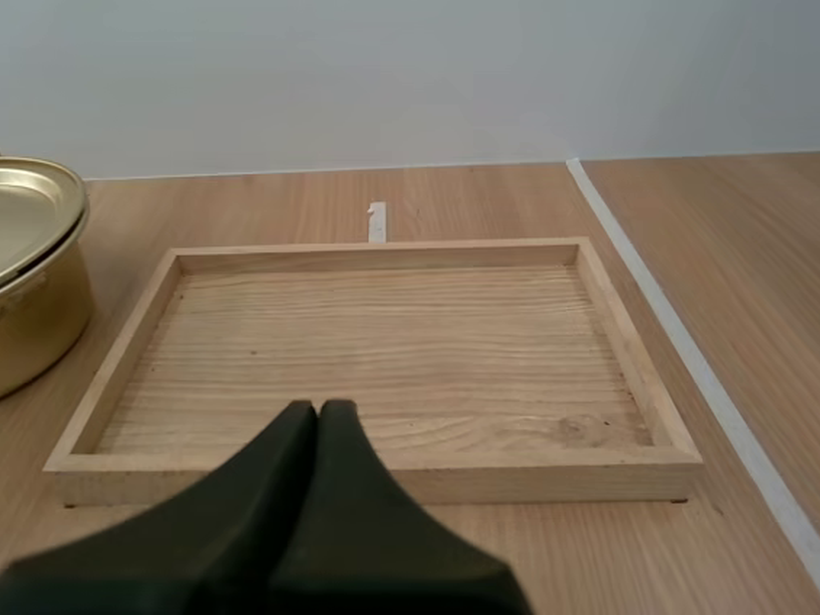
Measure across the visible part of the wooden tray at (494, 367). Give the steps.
Real span ≈ 26.1 cm
Edge pixels: (95, 377), (653, 368)
Apparent span = √((653 - 95)² + (377 - 368)²) = 558 px
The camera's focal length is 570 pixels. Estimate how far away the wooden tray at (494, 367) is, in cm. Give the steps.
Depth = focal length × real span / apparent span = 570 × 26.1 / 558 = 26.7 cm
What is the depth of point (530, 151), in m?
0.47
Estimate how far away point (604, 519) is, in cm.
22.5
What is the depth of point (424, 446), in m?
0.25
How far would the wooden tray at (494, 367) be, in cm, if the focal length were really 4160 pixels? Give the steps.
Depth = focal length × real span / apparent span = 4160 × 26.1 / 558 = 194.6 cm
